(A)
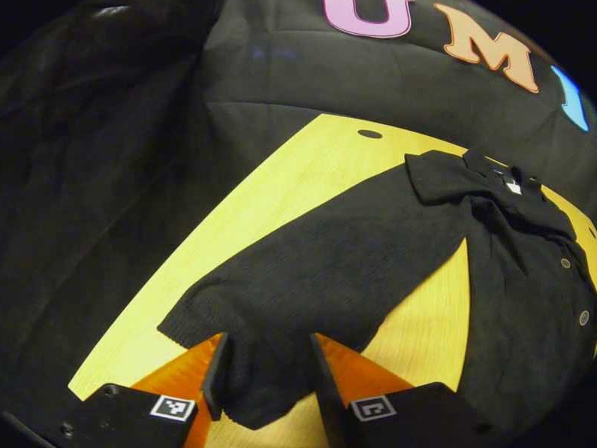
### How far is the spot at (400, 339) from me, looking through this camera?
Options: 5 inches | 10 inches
5 inches

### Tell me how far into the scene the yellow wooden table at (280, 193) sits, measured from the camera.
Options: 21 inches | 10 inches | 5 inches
10 inches

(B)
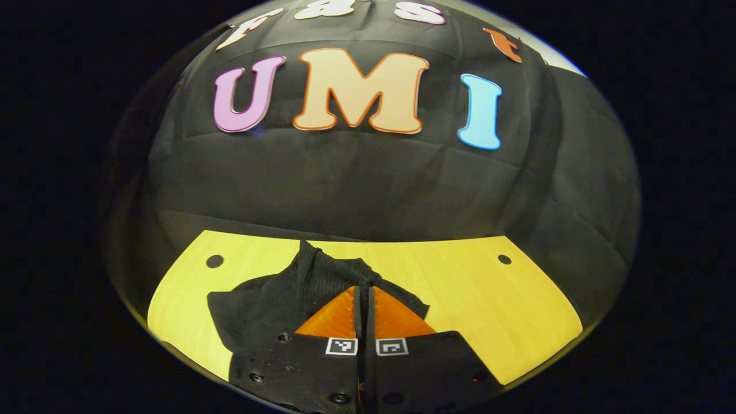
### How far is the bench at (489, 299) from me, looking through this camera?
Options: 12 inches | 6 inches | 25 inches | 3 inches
12 inches

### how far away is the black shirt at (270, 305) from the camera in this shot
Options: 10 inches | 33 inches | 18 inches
10 inches

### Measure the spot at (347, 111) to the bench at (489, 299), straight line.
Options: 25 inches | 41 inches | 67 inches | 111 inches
25 inches

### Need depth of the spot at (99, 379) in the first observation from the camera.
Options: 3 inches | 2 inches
3 inches

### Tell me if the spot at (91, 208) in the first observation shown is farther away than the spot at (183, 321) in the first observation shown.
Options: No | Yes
Yes

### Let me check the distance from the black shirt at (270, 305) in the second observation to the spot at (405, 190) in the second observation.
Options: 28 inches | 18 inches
18 inches

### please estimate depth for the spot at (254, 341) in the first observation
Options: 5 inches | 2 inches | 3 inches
5 inches

